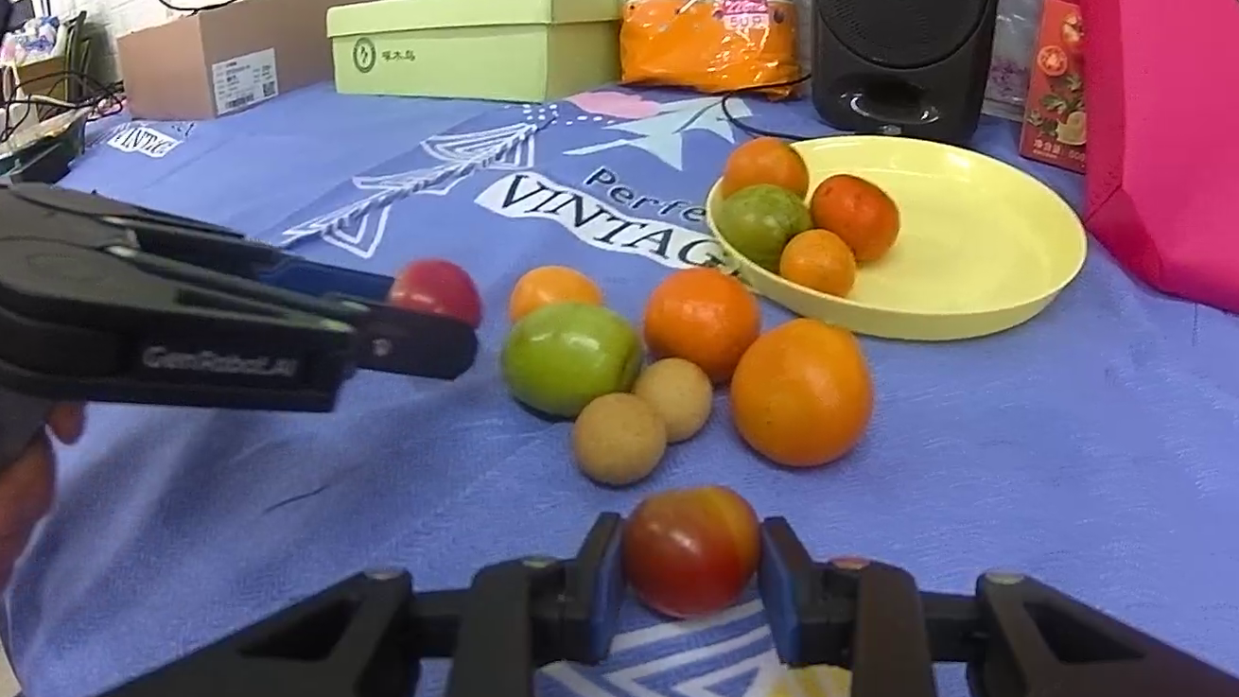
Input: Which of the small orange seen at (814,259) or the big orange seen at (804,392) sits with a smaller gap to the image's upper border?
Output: The small orange.
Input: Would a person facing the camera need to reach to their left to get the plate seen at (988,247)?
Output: Yes.
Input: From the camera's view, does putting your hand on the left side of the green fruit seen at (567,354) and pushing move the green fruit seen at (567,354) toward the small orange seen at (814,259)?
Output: Yes.
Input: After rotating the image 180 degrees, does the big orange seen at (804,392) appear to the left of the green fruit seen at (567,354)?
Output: Yes.
